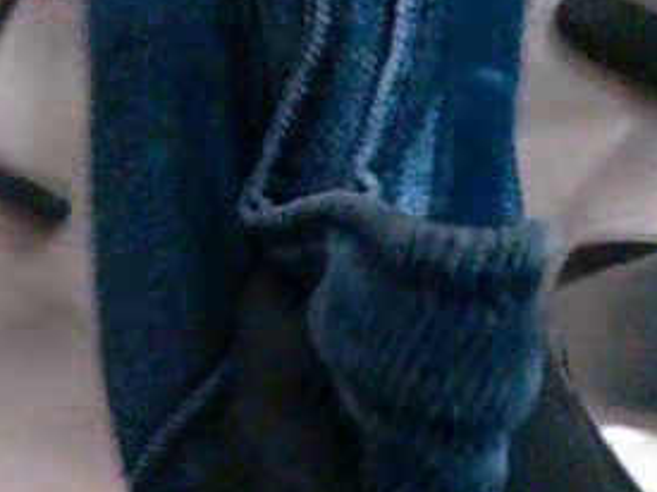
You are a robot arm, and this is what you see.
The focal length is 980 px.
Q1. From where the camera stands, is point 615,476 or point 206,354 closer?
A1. point 615,476

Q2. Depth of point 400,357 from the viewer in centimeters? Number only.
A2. 5.8

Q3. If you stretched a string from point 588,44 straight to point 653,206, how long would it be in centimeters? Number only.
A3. 13.8

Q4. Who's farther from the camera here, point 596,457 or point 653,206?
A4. point 653,206

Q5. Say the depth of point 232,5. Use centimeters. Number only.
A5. 11.0

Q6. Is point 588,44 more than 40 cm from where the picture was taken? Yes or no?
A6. yes

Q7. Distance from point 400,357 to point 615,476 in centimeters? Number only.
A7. 1.7

